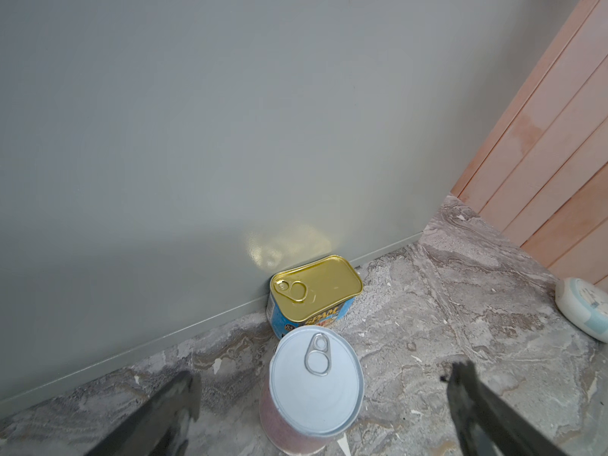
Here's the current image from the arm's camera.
Input: Between the surface at (x=431, y=285) and the surface at (x=218, y=293), what's closest to the camera?
Output: That's the surface at (x=218, y=293).
Input: From the camera's point of view, which is nearer: the surface at (x=35, y=143) or the surface at (x=191, y=222)?
Output: The surface at (x=35, y=143) sits closer.
Input: Distance of the surface at (x=304, y=219) from the lens?
Output: Roughly 23 centimetres.
Input: Relative to the camera, is the surface at (x=113, y=198) farther off than the surface at (x=577, y=392)? Yes or no?
Output: no
Input: Between the surface at (x=191, y=222) and the surface at (x=304, y=219), how far is it?
Output: Estimated: 10 centimetres.
Input: Between the surface at (x=218, y=293) and the surface at (x=577, y=392), what's the distance?
Output: Looks like 45 centimetres.
